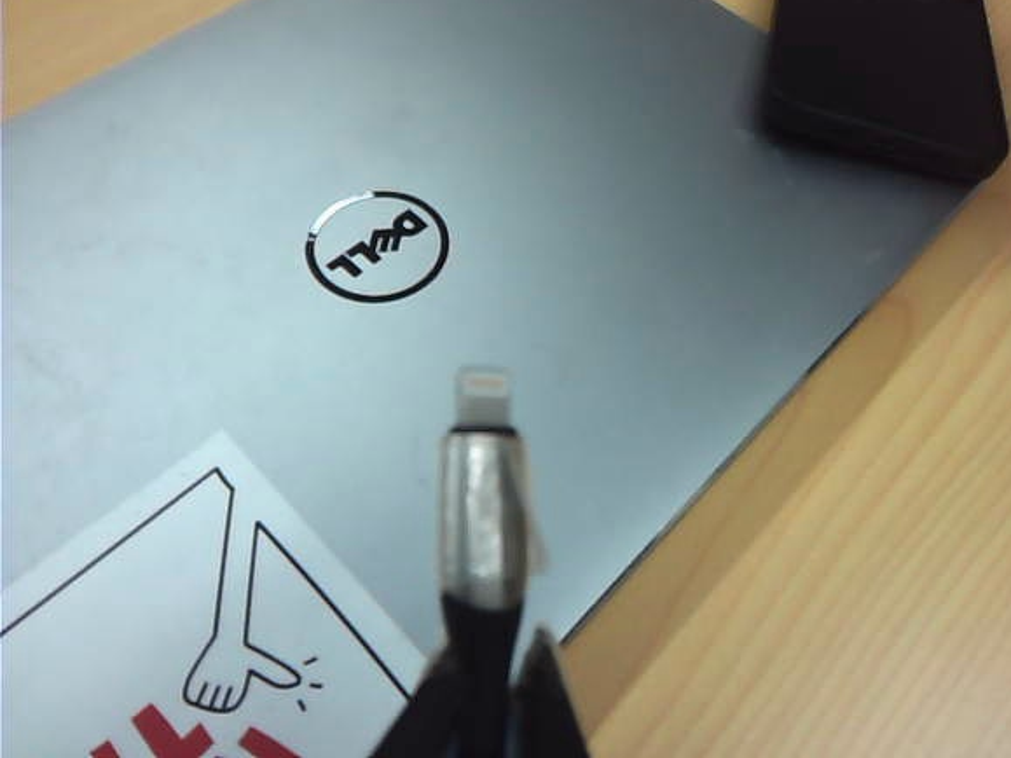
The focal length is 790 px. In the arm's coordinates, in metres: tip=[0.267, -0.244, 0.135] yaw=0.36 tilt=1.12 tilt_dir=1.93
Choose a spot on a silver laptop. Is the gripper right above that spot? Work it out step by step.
Silver laptop: at (472, 145)
Where the gripper would land: (496, 658)
Error right in the picture: about -0.024 m
Error up in the picture: about 0.171 m
Picture right, in the arm's axes = (cos(yaw), sin(yaw)) = (cos(0.36), sin(0.36)) = (0.936, 0.352)
Picture up, in the arm's axes = (-sin(yaw), cos(yaw)) = (-0.352, 0.936)
Move = error right * picture right + error up * picture up = -0.024 * (0.936, 0.352) + 0.171 * (-0.352, 0.936) = (-0.083, 0.152) m
Goal = tip + move = (0.267, -0.244) + (-0.083, 0.152) = (0.184, -0.092) m
Length of the move = sqrt((-0.083)^2 + 0.152^2) = 0.173 m
Lined up (within 0.02 m)? 0.173 >= 0.02, so no
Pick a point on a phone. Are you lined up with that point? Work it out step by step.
Phone: at (882, 68)
Where the gripper would land: (496, 658)
Error right in the picture: about 0.110 m
Error up in the picture: about 0.204 m
Picture right, in the arm's axes = (cos(yaw), sin(yaw)) = (cos(0.36), sin(0.36)) = (0.936, 0.352)
Picture up, in the arm's axes = (-sin(yaw), cos(yaw)) = (-0.352, 0.936)
Move = error right * picture right + error up * picture up = 0.110 * (0.936, 0.352) + 0.204 * (-0.352, 0.936) = (0.031, 0.230) m
Goal = tip + move = (0.267, -0.244) + (0.031, 0.230) = (0.298, -0.014) m
Length of the move = sqrt(0.031^2 + 0.230^2) = 0.232 m
Lined up (within 0.02 m)? 0.232 >= 0.02, so no
